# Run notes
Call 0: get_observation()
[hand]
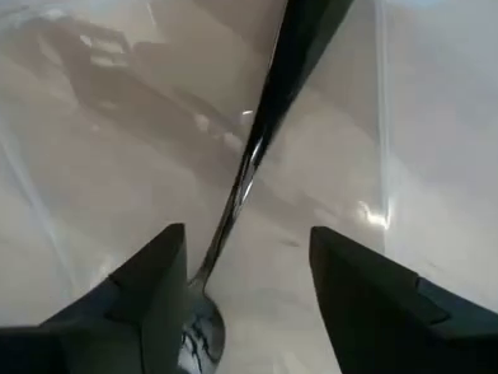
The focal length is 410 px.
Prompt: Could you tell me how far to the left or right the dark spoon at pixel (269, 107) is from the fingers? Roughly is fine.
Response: 5 mm to the right

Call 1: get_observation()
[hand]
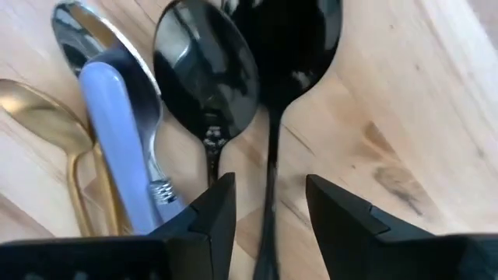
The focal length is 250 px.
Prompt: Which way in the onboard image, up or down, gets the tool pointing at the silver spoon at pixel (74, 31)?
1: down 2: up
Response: 2

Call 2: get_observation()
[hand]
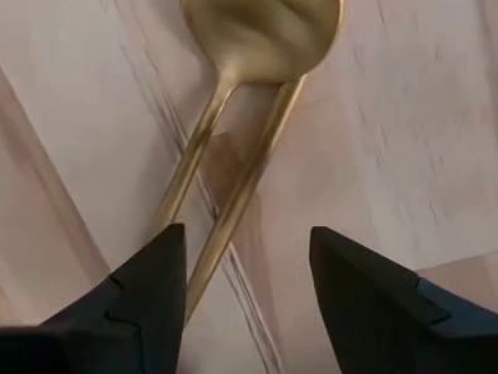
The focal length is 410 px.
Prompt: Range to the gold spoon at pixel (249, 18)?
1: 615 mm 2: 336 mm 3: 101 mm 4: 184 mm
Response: 3

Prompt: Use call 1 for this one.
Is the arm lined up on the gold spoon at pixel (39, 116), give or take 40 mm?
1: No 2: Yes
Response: 1

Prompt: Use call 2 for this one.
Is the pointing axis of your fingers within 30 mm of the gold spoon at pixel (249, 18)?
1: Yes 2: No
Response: 2

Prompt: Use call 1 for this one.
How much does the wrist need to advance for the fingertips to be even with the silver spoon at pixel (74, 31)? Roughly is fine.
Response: 7 mm

